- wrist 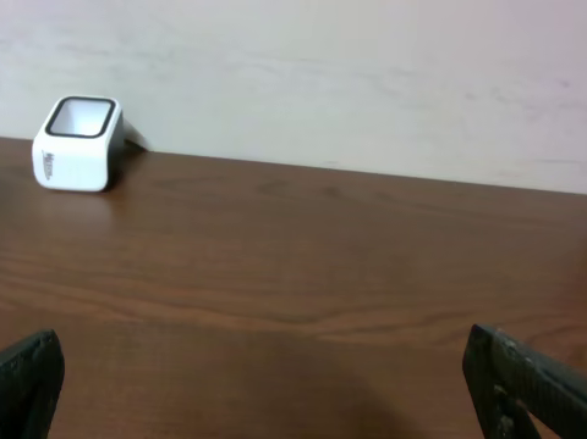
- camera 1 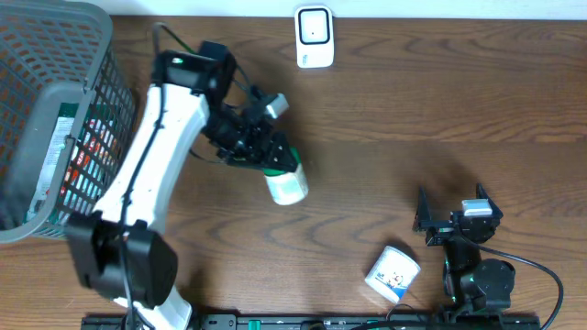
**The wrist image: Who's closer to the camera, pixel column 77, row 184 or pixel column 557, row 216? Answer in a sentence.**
The closer one is pixel column 77, row 184.

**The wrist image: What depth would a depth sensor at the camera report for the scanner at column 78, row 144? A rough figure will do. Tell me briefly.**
Estimated at 43 cm.

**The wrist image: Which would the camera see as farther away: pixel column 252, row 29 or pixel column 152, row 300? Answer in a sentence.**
That would be pixel column 252, row 29.

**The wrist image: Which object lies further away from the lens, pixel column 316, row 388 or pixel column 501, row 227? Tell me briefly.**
Farther: pixel column 501, row 227

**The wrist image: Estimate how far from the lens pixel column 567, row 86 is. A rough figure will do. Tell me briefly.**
About 56 cm from the camera.

